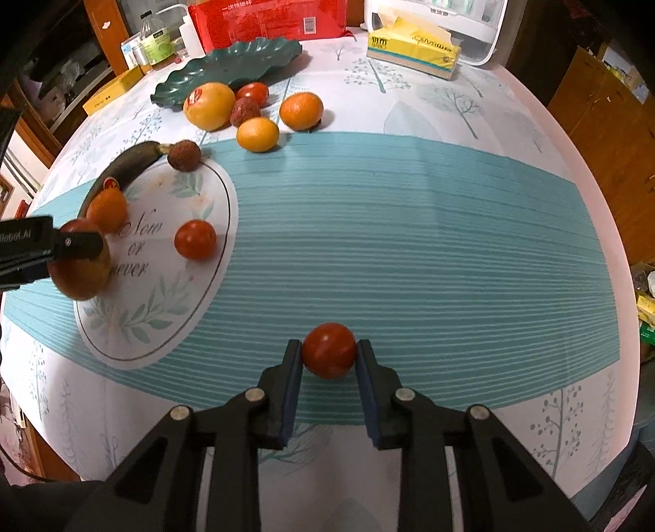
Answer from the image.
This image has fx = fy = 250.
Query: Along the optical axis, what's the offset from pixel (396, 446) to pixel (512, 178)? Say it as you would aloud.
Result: Twelve centimetres.
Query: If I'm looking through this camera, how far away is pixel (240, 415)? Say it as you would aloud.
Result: Six centimetres.
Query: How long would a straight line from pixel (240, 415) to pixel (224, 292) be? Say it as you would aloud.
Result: Ten centimetres.
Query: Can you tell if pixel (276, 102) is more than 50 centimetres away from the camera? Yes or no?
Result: No.
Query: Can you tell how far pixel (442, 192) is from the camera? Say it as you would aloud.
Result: Eighteen centimetres.
